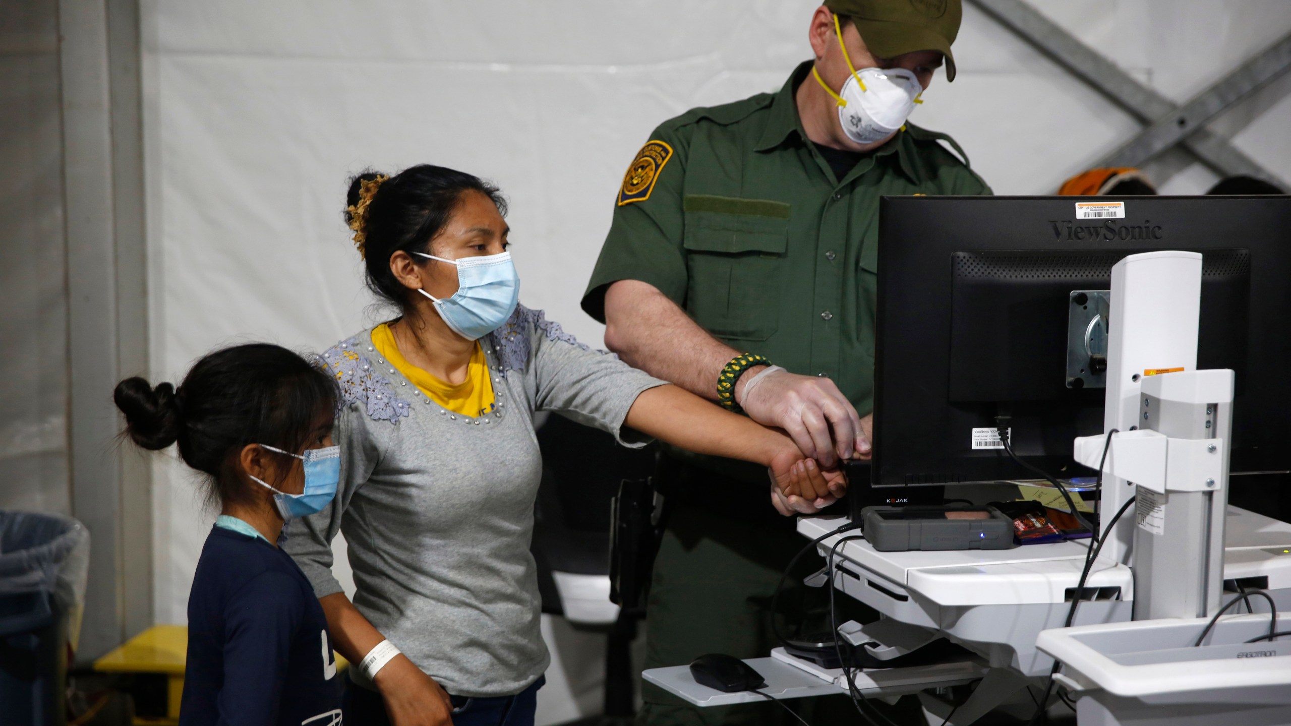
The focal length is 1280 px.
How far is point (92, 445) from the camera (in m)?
2.55
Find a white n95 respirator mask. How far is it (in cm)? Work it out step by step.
Location: (873, 99)
Opposite edges: (812, 69), (904, 124)
Apparent size = √((904 - 812)² + (124 - 69)²) = 107 px
Real size ≈ 15.5 cm
Depth = focal length × real size / apparent size = 1280 × 15.5 / 107 = 185.4 cm
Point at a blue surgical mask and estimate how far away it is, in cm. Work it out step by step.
Location: (479, 295)
Opposite edges: (450, 327), (510, 253)
Apparent size = √((510 - 450)² + (327 - 253)²) = 95 px
Real size ≈ 12.1 cm
Depth = focal length × real size / apparent size = 1280 × 12.1 / 95 = 163.0 cm
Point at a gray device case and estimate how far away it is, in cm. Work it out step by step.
Location: (935, 530)
Opposite edges: (865, 529), (1012, 532)
Apparent size = √((1012 - 865)² + (532 - 529)²) = 147 px
Real size ≈ 16.1 cm
Depth = focal length × real size / apparent size = 1280 × 16.1 / 147 = 140.2 cm
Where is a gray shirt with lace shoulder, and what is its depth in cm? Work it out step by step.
Location: (455, 500)
Opposite edges: (358, 678), (520, 306)
Apparent size = √((520 - 358)² + (678 - 306)²) = 406 px
Real size ≈ 49.3 cm
Depth = focal length × real size / apparent size = 1280 × 49.3 / 406 = 155.4 cm
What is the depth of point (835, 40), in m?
1.90
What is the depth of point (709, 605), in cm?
181.6
